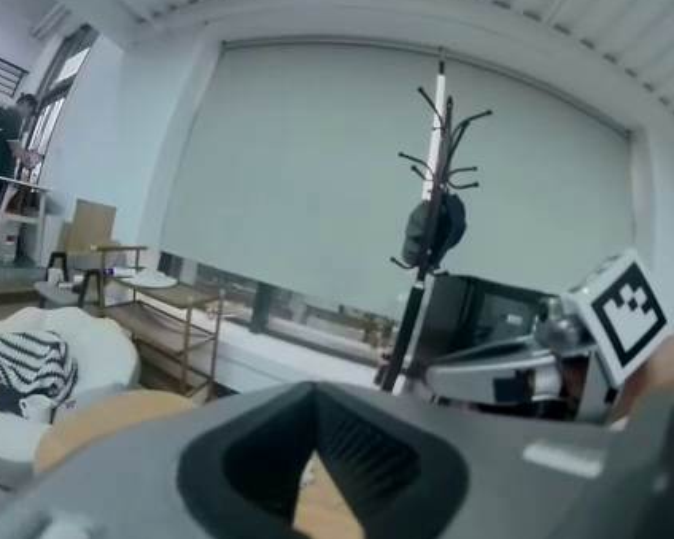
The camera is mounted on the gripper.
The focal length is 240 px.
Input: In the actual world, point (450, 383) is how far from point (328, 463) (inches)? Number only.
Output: 5.6
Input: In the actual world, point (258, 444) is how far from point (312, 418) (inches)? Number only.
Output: 1.3
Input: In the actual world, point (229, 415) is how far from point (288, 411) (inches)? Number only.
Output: 0.9
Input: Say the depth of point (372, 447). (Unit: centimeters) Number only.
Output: 7.1
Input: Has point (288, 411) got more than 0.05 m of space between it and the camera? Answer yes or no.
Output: yes
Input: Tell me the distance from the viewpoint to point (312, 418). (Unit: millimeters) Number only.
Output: 97
